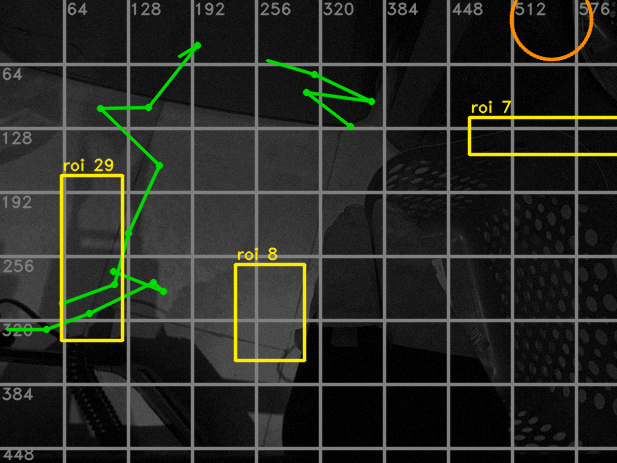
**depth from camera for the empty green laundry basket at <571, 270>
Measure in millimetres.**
504 millimeters.

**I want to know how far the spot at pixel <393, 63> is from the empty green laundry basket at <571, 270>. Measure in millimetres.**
382 millimeters.

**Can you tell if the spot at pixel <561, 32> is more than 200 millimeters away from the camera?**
Yes.

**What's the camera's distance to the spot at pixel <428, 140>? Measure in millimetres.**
684 millimeters.

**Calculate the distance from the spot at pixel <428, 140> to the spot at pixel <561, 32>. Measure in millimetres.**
302 millimeters.

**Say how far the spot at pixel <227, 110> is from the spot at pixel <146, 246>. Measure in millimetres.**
285 millimeters.

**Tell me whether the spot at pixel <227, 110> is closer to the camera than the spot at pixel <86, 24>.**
No.

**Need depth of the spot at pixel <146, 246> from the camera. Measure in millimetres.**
733 millimeters.

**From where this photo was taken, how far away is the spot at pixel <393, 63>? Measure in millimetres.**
618 millimeters.

